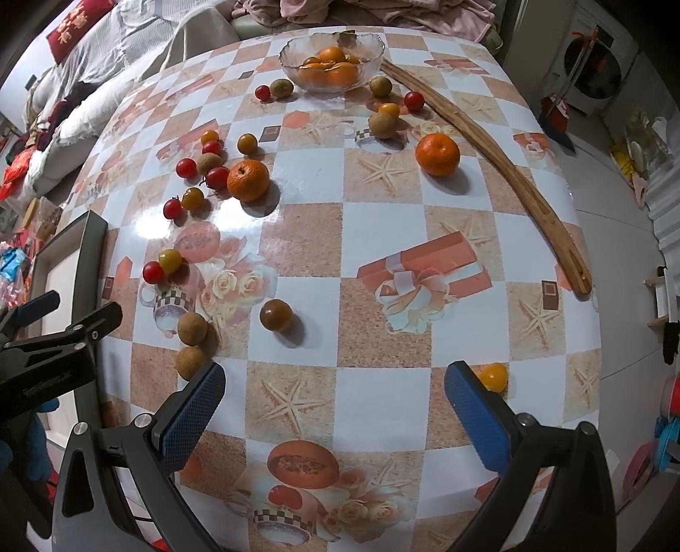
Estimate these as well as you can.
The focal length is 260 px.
closest to lens, the surface at 312,288 or the surface at 255,146:
surface at 312,288
distance from the surface at 255,146 to the surface at 146,166 (meters):
0.172
the surface at 382,336 distance from viewpoint (meters):
0.175
sensor-to-surface at 323,434 distance (meters):
0.162
distance from camera to the surface at 375,125 (meters):
0.202
farther from lens, the surface at 360,328 or the surface at 146,166:
surface at 146,166
spatial distance the surface at 323,434 to the surface at 312,288 (meters):
0.105
